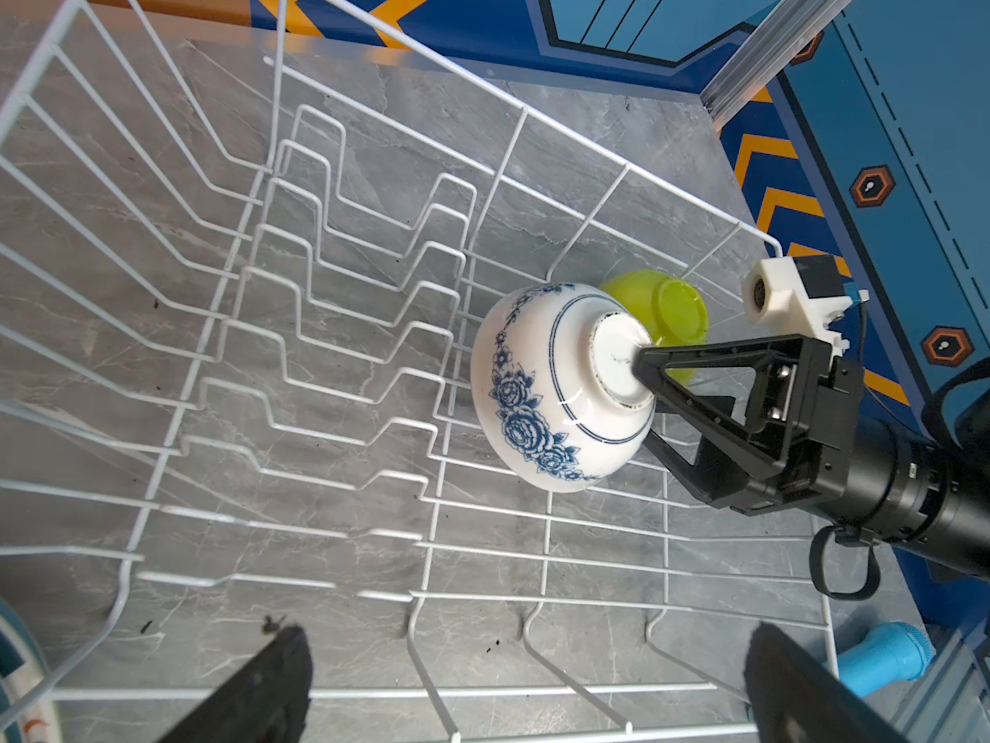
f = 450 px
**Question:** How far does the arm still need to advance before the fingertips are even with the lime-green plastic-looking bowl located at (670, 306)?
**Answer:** It's 28 centimetres.

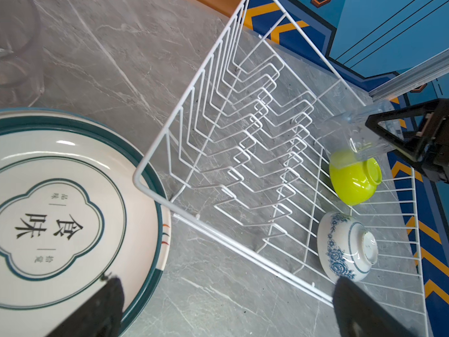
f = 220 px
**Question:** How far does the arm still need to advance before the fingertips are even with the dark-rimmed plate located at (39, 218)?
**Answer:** It's 9 centimetres.

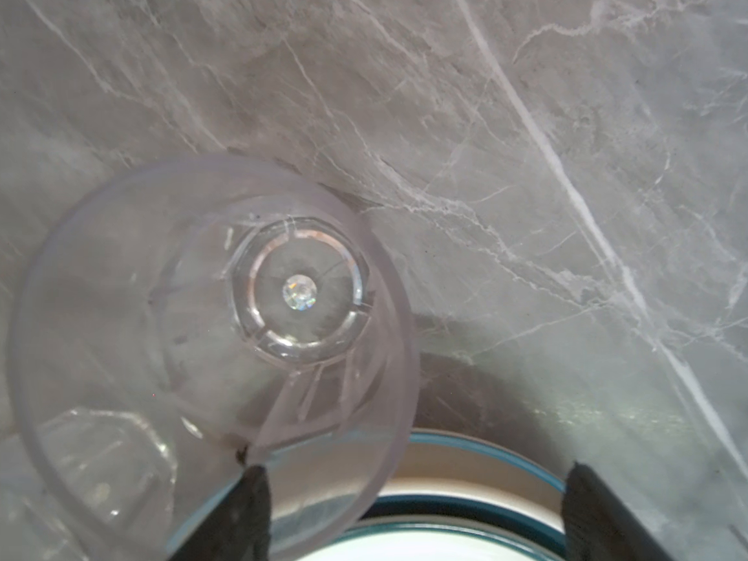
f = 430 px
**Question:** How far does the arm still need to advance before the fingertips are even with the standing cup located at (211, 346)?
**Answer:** It's 8 centimetres.

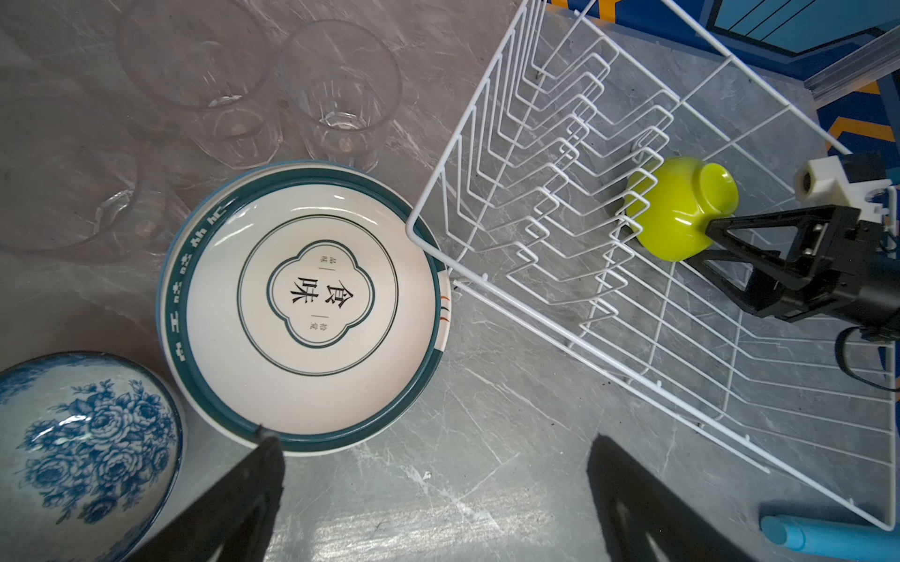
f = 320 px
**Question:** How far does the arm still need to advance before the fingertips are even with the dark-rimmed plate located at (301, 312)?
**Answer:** It's 14 centimetres.

